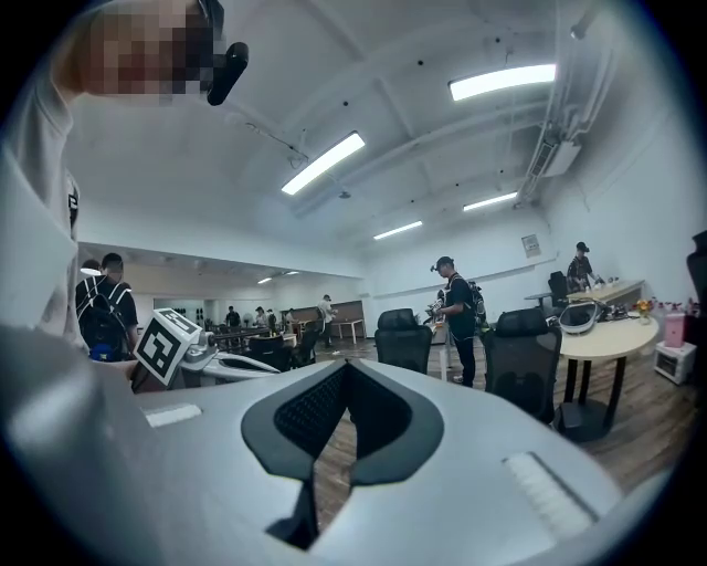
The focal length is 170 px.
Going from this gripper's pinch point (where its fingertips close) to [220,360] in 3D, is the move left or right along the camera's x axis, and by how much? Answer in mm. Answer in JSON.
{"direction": "left", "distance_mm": 178}

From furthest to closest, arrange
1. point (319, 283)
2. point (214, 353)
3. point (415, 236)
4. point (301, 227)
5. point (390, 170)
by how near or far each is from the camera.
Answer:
point (319, 283) → point (415, 236) → point (301, 227) → point (390, 170) → point (214, 353)

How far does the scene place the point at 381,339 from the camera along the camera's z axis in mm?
1422

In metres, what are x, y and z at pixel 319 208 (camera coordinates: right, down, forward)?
(-0.678, -1.515, 3.436)

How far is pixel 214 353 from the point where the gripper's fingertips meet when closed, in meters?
0.225

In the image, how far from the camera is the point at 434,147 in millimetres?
2038

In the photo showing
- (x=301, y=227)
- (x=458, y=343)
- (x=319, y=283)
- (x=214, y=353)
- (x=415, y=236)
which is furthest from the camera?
(x=319, y=283)

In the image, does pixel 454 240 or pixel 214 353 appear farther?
pixel 454 240

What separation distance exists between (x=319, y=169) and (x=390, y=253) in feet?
12.138

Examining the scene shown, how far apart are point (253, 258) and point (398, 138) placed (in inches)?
116.40

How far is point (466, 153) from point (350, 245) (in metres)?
3.800

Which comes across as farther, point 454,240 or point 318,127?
point 454,240

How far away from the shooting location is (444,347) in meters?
1.461

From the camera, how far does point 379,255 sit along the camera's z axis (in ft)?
17.046

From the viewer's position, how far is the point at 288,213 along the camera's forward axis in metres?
3.348

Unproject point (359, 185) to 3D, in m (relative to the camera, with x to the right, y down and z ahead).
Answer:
(0.158, -1.750, 2.904)

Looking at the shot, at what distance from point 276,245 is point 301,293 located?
2940mm

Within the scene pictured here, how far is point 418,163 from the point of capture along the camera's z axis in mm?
2420

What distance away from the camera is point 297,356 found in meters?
2.508

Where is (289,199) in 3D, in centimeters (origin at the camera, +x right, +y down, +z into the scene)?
(-122.0, -157.3, 305.4)

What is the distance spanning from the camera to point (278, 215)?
10.233ft

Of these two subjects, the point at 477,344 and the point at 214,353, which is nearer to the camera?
the point at 214,353

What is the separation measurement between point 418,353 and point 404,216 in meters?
3.608

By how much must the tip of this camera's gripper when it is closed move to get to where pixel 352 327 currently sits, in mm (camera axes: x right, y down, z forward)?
(62, 1510, 5058)

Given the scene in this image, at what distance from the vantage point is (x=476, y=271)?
365.8 centimetres

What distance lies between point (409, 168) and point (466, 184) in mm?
1419

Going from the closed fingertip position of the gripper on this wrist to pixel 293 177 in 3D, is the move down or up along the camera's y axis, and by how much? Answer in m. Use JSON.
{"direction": "up", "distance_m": 1.236}
